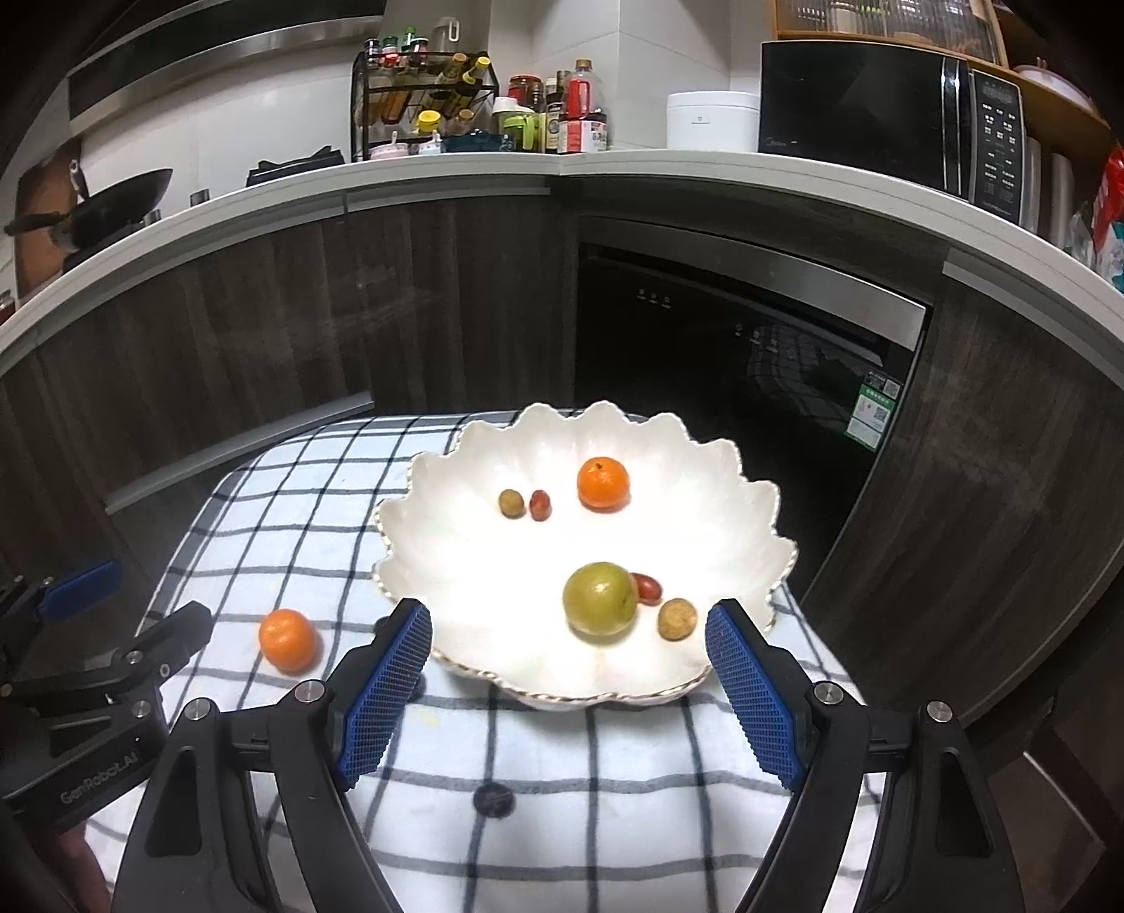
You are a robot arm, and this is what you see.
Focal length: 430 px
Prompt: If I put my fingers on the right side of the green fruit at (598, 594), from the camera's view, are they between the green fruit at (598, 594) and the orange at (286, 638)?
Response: no

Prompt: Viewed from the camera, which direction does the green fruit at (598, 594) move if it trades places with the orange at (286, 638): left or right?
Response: left

